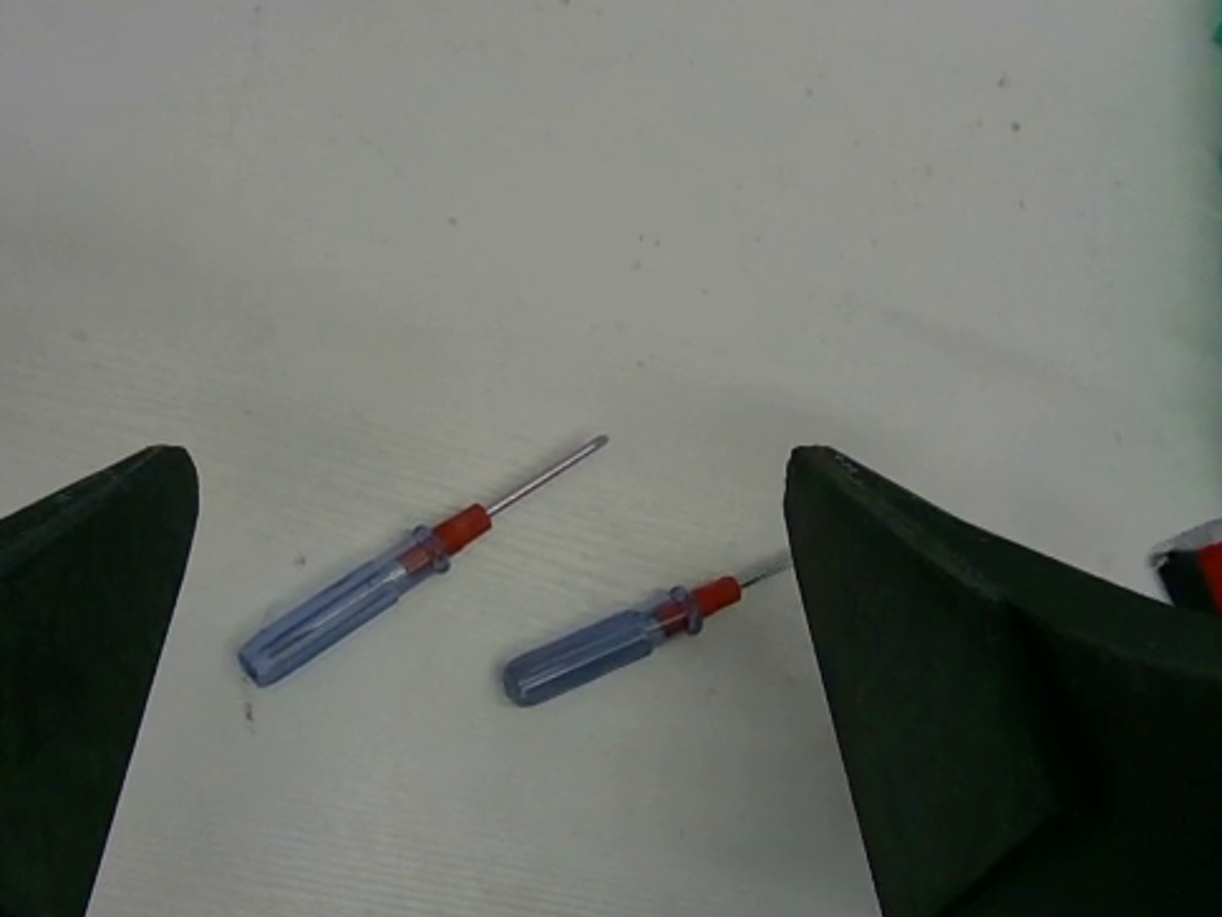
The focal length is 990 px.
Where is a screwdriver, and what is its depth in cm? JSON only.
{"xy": [371, 585], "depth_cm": 35.4}
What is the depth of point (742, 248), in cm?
45.1
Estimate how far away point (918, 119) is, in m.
0.50
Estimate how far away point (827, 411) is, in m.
0.44
